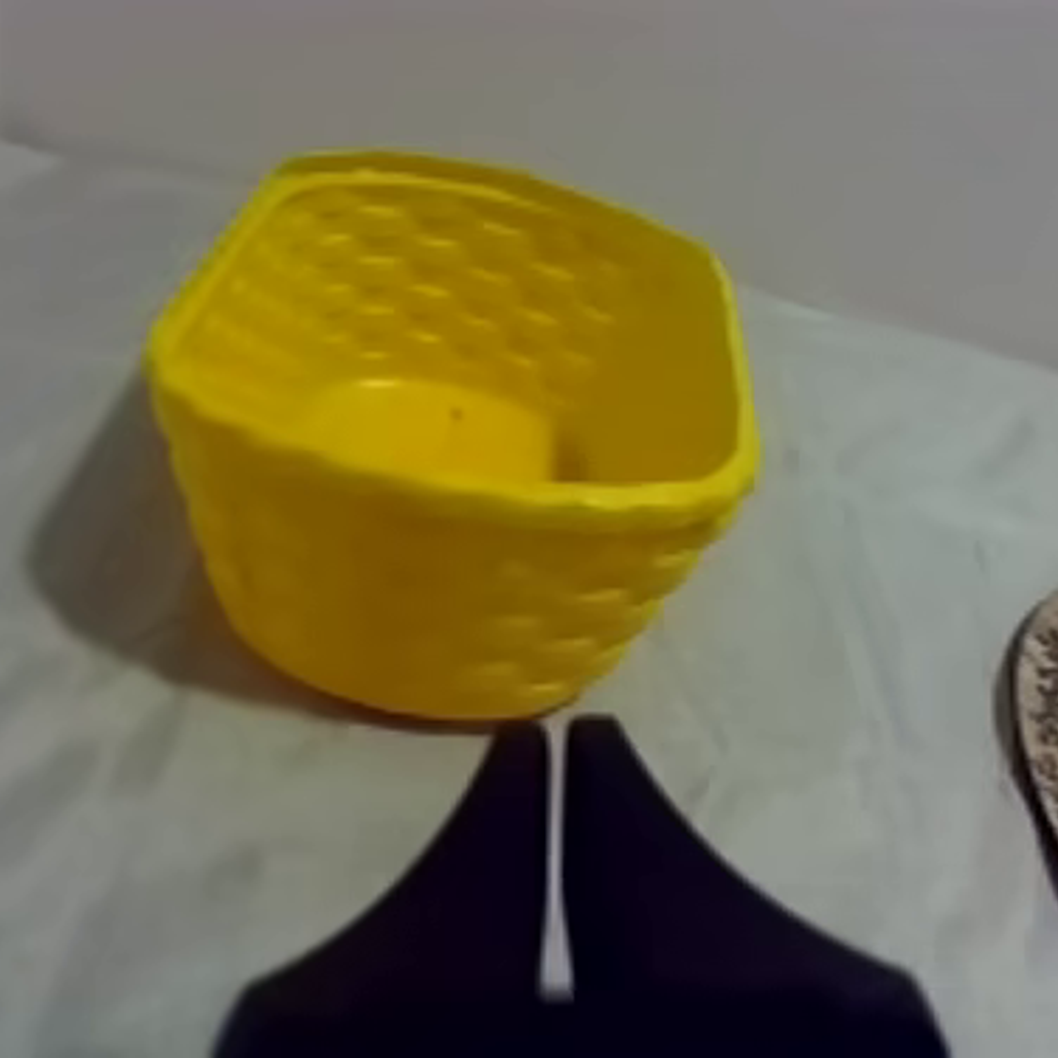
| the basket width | 0.177 meters |
